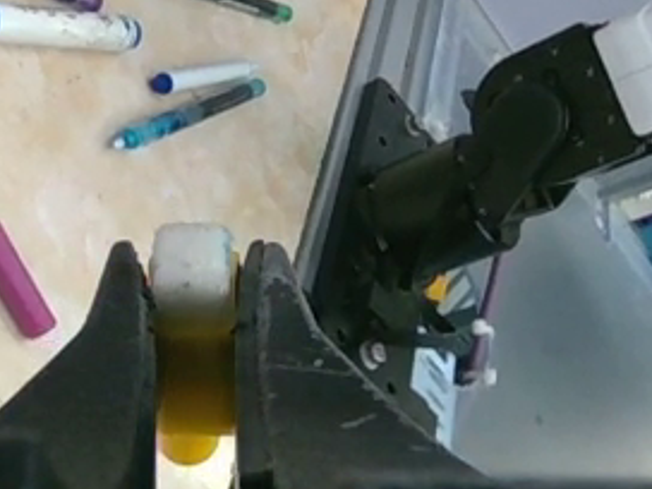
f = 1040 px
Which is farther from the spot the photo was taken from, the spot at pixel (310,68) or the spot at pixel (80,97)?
spot at pixel (310,68)
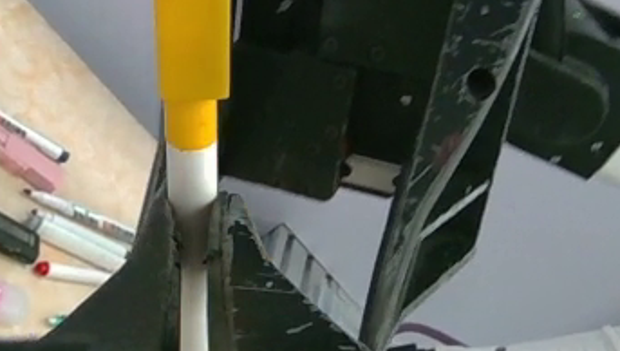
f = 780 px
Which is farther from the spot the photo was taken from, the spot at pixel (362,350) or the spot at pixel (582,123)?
spot at pixel (582,123)
